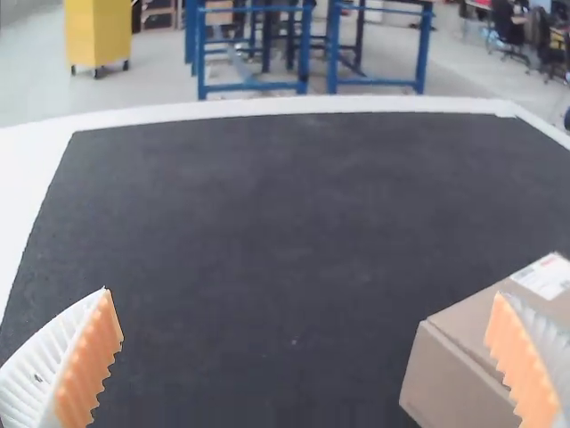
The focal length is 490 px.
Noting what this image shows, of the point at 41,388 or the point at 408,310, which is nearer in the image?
the point at 41,388

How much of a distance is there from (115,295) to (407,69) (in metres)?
4.14

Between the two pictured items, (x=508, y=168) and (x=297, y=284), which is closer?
(x=297, y=284)

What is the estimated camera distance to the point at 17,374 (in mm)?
87

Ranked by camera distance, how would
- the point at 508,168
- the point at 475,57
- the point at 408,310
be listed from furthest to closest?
the point at 475,57, the point at 508,168, the point at 408,310

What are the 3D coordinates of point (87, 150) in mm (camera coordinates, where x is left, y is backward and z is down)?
(382, -770, -126)

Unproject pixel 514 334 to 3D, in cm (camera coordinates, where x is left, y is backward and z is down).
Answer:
(-5.1, -10.9, 2.8)

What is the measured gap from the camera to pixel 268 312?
449 mm

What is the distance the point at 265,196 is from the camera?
0.65m

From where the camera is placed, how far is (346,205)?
0.64 m

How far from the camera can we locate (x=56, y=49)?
5020 millimetres

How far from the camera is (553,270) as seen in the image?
350mm

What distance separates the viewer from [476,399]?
280mm

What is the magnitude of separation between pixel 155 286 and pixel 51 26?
740.2cm

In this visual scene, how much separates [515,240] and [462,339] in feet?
1.12

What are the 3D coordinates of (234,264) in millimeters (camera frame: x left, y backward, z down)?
(76, -513, 44)

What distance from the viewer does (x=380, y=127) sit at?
3.043 ft

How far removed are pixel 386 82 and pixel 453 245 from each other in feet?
10.77

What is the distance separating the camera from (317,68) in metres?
3.94

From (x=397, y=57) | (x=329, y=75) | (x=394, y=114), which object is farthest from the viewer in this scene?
(x=397, y=57)

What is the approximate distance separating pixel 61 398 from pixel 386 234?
20.31 inches

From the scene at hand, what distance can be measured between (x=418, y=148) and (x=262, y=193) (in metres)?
0.33

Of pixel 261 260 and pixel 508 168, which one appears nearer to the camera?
pixel 261 260
